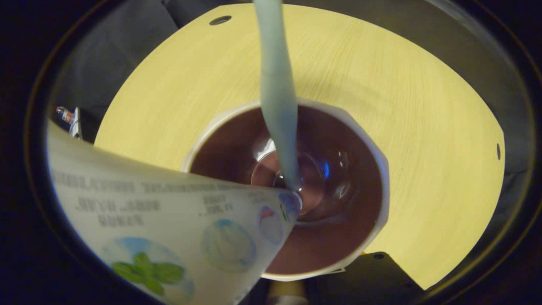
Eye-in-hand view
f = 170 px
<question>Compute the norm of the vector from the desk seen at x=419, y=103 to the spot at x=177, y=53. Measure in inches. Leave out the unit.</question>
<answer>19.4</answer>
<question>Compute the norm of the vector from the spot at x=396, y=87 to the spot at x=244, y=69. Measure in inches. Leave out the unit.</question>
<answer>9.5</answer>
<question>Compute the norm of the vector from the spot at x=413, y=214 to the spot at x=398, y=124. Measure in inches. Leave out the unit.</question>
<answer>6.0</answer>
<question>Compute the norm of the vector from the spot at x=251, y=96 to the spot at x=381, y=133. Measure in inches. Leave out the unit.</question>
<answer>7.1</answer>
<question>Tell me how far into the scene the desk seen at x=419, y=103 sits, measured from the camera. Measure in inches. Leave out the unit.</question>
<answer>6.7</answer>
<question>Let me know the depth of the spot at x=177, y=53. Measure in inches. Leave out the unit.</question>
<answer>9.9</answer>
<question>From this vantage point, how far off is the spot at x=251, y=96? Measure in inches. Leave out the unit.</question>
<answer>8.0</answer>
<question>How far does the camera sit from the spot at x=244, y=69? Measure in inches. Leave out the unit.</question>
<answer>8.4</answer>
